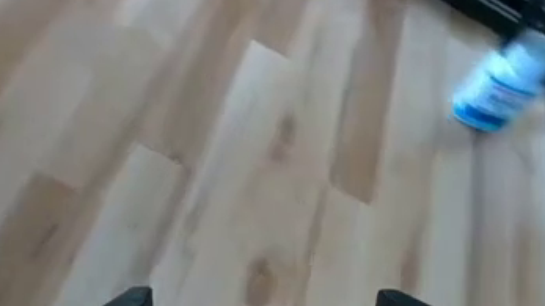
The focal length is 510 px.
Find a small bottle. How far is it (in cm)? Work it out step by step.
Location: (501, 87)
Edges: (484, 58), (529, 102)
Apparent size = √((529 - 484)² + (102 - 58)²) = 63 px
Real size ≈ 5.7 cm
Distance = focal length × real size / apparent size = 510 × 5.7 / 63 = 46.1 cm
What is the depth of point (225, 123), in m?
0.37
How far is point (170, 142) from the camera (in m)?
0.34
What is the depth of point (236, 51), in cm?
40.2
